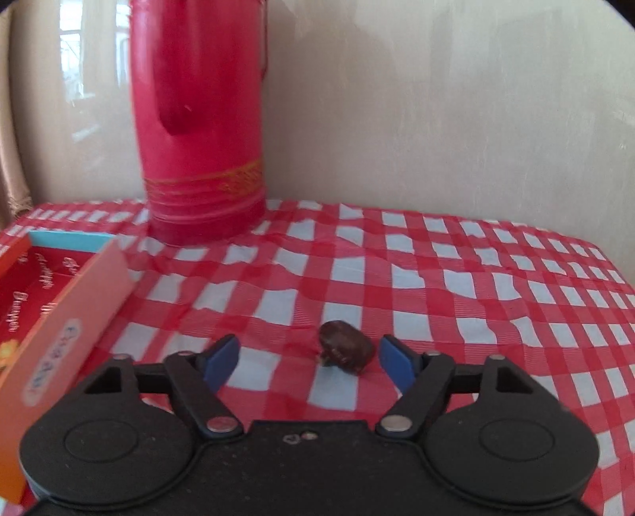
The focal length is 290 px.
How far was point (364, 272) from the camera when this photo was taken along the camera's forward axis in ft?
0.889

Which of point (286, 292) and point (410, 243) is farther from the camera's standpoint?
point (410, 243)

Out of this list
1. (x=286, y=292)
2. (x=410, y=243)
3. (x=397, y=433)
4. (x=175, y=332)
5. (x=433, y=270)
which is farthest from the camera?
(x=410, y=243)

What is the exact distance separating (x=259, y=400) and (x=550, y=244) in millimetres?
442

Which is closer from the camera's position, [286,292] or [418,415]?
[418,415]

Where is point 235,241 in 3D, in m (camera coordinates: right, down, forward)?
(-0.080, -0.029, 0.308)

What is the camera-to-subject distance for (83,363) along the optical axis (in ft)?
0.557

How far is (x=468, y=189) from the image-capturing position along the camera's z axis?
37.3cm

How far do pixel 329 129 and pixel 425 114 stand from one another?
0.426 ft

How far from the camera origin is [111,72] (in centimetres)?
31.5

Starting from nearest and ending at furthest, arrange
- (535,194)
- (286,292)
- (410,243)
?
(286,292)
(410,243)
(535,194)

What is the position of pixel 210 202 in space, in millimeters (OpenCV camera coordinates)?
(-101, -68, 281)

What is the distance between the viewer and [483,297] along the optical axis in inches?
9.60

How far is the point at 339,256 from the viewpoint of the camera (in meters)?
0.290

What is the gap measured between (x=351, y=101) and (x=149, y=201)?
0.902ft

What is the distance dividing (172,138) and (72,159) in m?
0.387

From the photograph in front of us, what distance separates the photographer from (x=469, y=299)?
242mm

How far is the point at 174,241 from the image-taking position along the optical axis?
299mm

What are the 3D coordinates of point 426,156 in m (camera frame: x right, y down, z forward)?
(0.157, -0.152, 0.359)

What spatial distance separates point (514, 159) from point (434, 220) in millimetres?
165

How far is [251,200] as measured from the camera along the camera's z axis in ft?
1.031

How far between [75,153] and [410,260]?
60.2 centimetres
